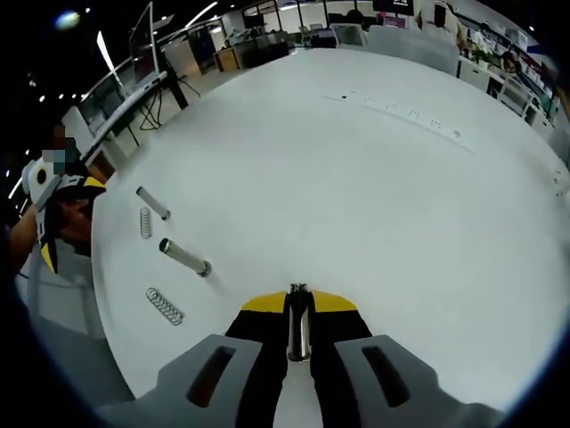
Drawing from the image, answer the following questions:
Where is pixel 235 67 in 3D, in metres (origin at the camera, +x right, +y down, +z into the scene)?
(-1.445, -3.661, 3.638)

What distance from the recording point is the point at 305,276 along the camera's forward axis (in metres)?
0.147

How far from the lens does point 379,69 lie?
0.430 meters

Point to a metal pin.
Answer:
[298, 325]

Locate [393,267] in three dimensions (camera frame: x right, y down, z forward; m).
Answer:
(0.083, 0.046, 0.136)

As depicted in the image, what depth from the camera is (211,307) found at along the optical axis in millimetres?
143

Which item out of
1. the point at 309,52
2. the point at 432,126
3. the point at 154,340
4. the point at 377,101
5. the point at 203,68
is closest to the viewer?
the point at 154,340

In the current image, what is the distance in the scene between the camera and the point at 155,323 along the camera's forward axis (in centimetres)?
13.5

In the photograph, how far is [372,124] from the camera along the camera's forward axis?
246 millimetres

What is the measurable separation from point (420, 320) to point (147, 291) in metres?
0.260

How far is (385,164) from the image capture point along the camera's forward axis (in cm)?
19.8

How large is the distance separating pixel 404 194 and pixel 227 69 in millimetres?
5442

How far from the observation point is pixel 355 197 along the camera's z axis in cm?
18.0

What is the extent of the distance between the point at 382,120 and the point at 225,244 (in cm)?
28.1

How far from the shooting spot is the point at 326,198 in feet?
0.611

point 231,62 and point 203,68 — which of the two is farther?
point 203,68

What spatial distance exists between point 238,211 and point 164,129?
0.467 meters

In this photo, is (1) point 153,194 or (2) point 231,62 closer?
(1) point 153,194
